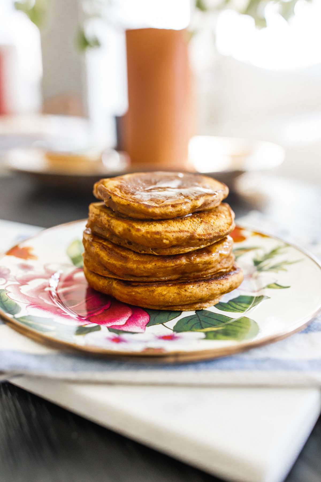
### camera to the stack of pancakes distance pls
about 0.321 m

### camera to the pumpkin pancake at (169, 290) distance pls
about 0.327 m

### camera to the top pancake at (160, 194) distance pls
about 0.334 m

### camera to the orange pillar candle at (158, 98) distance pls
about 0.689 m

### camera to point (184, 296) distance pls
about 0.328 m

